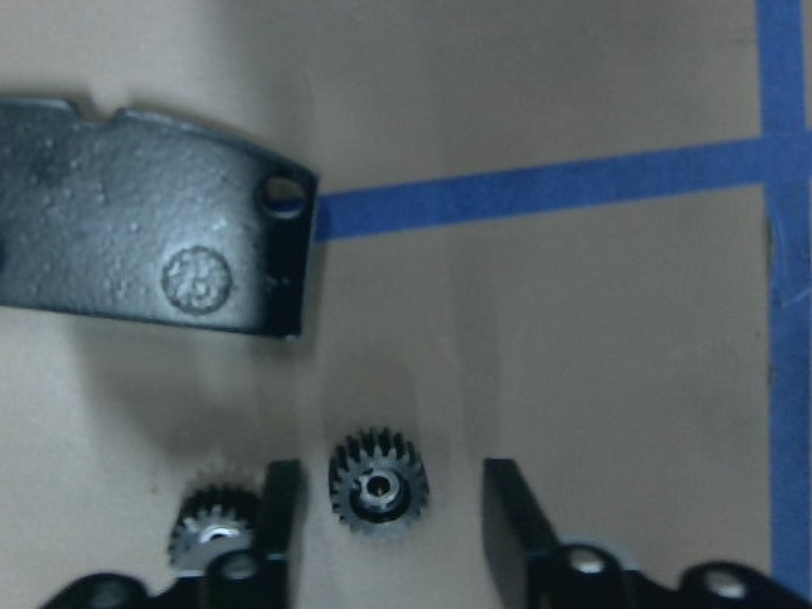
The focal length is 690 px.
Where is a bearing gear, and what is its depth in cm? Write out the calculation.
Position in the image: (379, 475)
Opposite edges: (364, 431), (390, 536)
Apparent size = sqrt((390 - 364)^2 + (536 - 431)^2) = 108 px
True size: about 2.4 cm
Distance from the camera = focal length * true size / apparent size = 690 * 2.4 / 108 = 15.3 cm
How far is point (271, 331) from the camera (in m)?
0.14
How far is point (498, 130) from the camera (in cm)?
14.7
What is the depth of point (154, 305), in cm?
13.9
